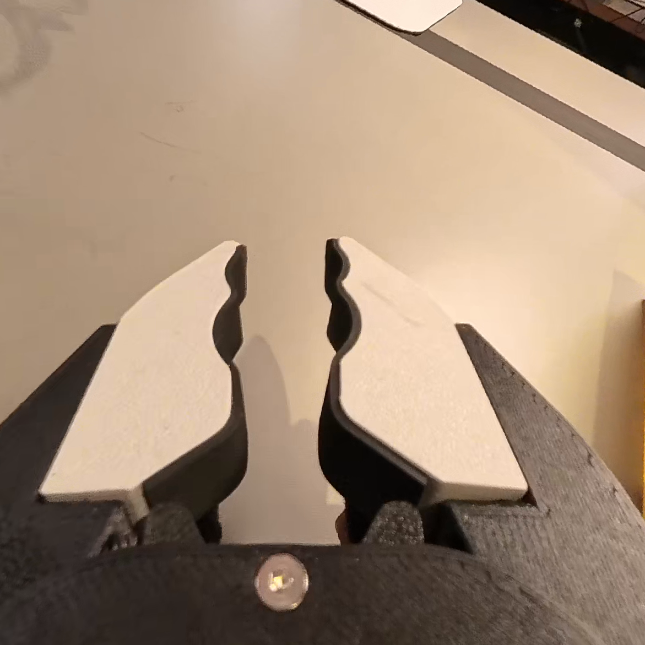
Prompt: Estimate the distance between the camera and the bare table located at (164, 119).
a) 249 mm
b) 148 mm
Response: a

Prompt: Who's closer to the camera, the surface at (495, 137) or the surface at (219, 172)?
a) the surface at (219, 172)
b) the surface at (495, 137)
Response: a

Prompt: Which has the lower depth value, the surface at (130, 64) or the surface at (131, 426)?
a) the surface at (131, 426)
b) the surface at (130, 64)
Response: a

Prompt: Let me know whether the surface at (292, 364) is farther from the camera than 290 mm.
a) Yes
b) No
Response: b

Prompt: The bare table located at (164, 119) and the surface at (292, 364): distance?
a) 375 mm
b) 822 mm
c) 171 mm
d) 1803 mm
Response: c

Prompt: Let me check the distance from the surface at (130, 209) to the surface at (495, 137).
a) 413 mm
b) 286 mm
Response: b

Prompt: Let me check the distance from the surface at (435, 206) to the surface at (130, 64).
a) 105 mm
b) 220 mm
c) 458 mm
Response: b

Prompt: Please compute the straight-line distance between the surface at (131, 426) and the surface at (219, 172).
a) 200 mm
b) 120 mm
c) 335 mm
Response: a

